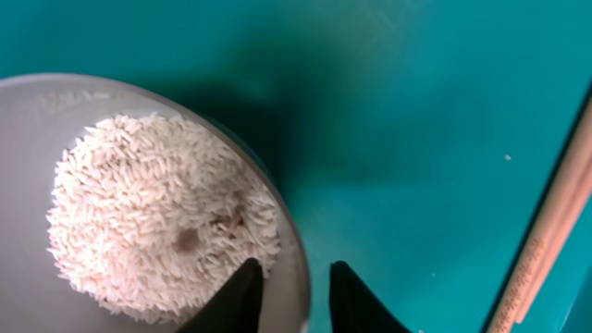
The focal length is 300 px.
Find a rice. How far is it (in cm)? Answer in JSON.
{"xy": [163, 213], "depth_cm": 11.6}
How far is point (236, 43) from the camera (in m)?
0.11
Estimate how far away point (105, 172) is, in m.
0.11
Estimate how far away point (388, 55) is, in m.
0.11
